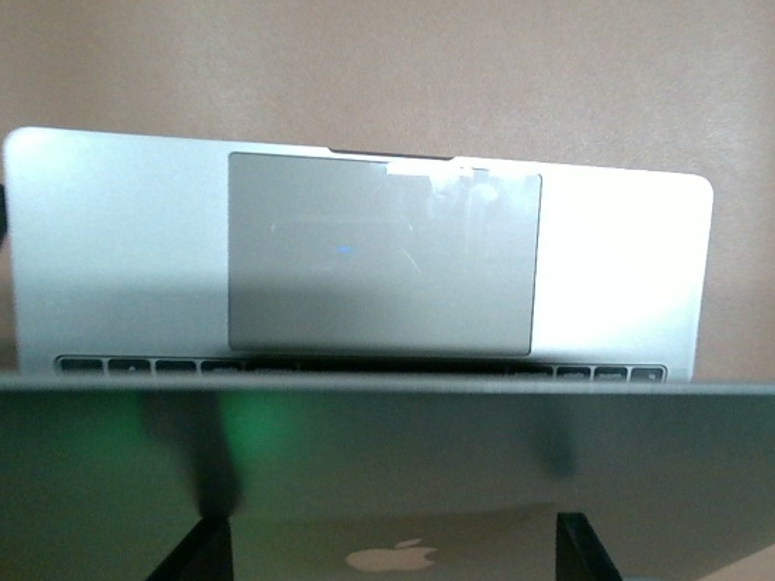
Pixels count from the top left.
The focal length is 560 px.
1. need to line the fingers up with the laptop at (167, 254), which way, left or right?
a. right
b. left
b. left
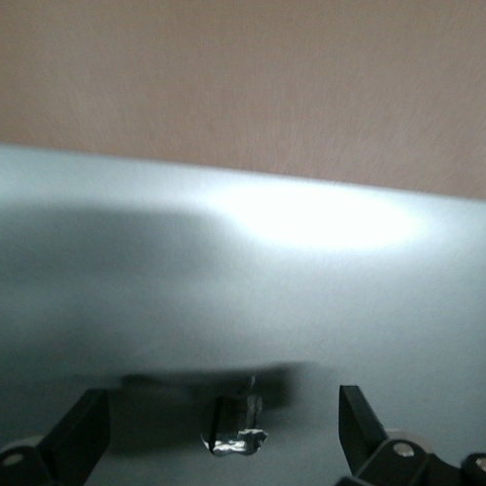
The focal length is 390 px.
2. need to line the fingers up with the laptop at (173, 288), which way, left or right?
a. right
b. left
b. left
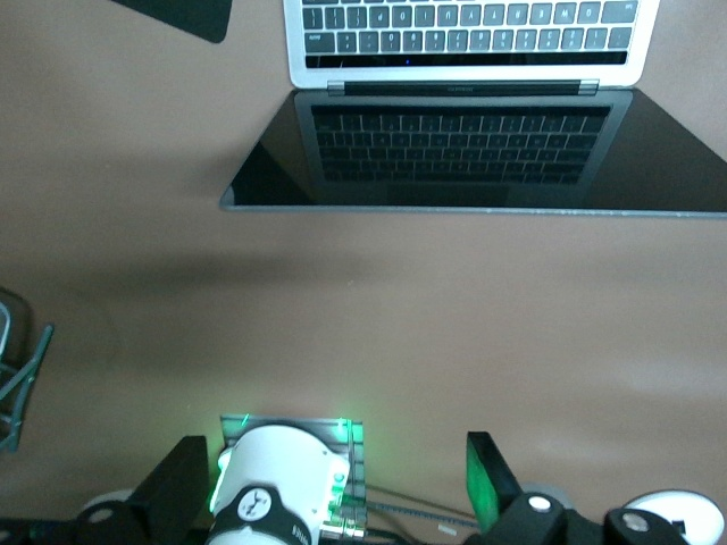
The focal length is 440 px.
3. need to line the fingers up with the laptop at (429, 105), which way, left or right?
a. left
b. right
b. right
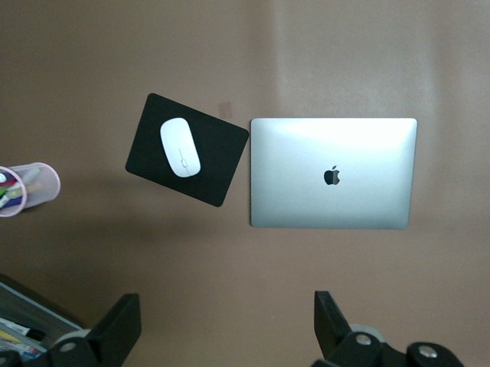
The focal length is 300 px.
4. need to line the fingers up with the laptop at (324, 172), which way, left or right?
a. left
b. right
b. right
